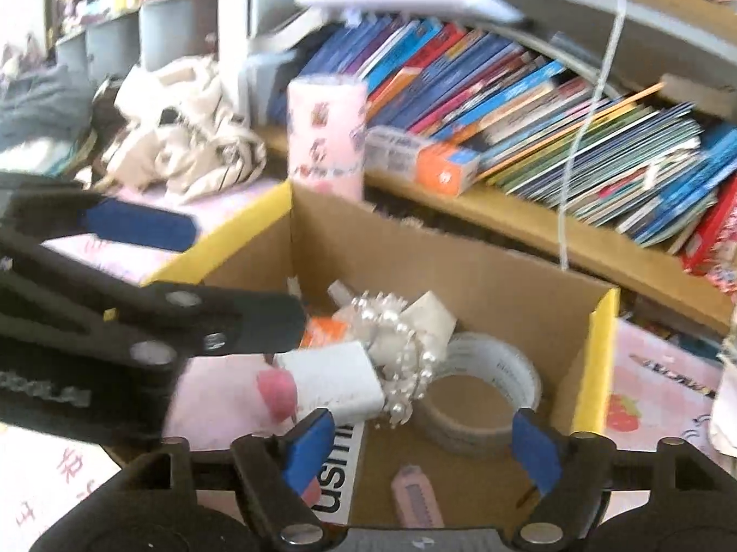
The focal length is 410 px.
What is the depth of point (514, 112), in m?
0.41
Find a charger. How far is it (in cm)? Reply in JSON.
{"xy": [337, 381], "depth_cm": 21.5}
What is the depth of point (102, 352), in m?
0.06
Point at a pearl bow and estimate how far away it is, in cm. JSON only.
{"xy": [399, 338], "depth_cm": 22.8}
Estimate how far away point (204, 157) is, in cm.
46.5
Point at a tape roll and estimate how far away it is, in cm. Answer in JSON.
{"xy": [478, 392], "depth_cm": 30.1}
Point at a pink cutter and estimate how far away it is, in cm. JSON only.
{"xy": [413, 496], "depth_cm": 22.9}
